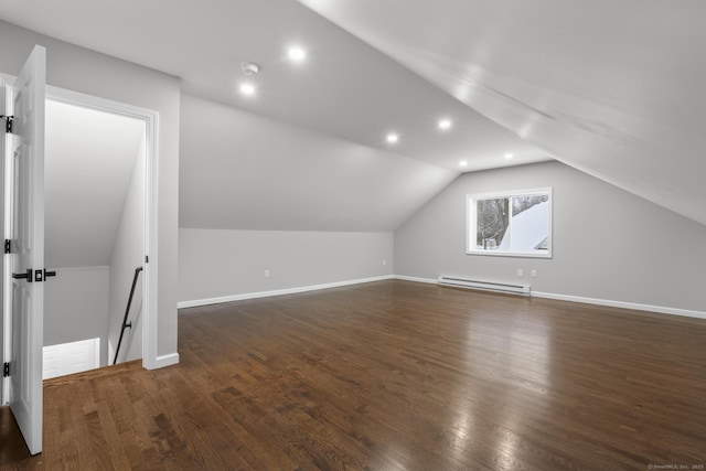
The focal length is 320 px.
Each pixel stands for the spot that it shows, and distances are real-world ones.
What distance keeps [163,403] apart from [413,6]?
2.79 m

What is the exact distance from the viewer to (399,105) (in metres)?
3.49

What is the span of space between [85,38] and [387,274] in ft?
23.1

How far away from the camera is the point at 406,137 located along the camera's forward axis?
4.67 meters

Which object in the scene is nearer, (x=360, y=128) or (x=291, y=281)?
(x=360, y=128)

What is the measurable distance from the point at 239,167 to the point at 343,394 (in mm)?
3309

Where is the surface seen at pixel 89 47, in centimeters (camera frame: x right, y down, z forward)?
(-198, -141, 243)

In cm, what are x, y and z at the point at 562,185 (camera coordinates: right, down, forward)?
(373, -88, 576)

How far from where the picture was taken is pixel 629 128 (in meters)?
1.55

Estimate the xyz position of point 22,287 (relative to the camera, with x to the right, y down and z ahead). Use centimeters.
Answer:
(-191, 30, 187)

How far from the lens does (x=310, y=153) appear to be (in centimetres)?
477

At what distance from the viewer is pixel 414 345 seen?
11.1 ft

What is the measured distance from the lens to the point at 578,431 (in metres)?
1.90

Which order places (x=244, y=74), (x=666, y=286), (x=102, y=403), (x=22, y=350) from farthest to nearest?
(x=666, y=286) > (x=244, y=74) > (x=102, y=403) > (x=22, y=350)

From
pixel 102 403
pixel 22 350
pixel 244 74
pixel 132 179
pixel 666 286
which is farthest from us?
pixel 666 286

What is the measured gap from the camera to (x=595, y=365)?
2.87m

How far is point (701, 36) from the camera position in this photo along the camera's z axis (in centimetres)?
66

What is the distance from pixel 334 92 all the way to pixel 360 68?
52 centimetres

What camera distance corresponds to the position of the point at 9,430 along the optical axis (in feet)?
6.24

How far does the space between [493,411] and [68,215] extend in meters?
4.79

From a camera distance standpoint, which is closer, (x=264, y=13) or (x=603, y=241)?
(x=264, y=13)

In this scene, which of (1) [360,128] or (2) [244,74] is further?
(1) [360,128]

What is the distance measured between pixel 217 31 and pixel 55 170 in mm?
2467
